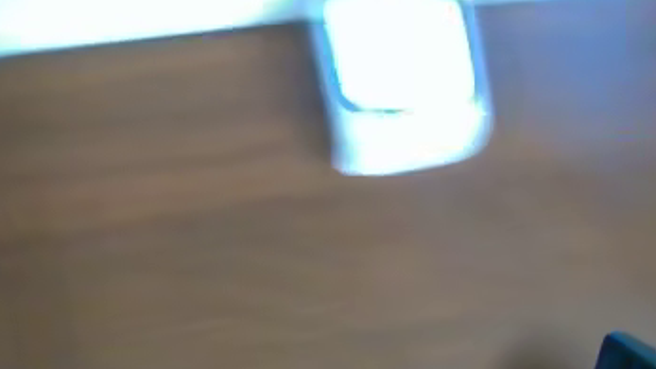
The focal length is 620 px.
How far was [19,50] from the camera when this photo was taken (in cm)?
49.1

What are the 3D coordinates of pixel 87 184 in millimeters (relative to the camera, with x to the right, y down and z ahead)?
(-185, 0, 463)

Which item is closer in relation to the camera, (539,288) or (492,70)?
(539,288)

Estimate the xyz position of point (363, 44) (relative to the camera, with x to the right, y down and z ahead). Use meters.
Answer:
(0.025, -0.098, 0.428)

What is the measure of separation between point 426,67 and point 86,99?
269mm

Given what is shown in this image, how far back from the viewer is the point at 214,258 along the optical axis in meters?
0.46

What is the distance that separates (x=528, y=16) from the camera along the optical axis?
1.757 feet

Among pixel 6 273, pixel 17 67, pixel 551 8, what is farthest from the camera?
pixel 551 8

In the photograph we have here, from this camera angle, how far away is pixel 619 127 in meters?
0.51

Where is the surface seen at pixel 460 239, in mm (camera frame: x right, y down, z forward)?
(99, 41, 474)

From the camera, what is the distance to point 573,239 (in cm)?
48.1

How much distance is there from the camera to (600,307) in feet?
1.53

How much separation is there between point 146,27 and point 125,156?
0.11 meters

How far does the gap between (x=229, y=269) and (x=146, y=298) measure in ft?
0.21

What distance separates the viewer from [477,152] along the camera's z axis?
0.49 metres

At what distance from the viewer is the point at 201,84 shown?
0.49 metres

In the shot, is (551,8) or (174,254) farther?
(551,8)

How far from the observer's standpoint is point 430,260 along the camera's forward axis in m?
0.47

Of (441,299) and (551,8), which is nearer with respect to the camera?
(441,299)

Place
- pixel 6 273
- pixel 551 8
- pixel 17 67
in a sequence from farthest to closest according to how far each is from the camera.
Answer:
pixel 551 8, pixel 17 67, pixel 6 273

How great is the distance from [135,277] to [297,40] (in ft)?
0.76

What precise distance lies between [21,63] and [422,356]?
391 millimetres

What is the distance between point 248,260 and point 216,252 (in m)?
0.03
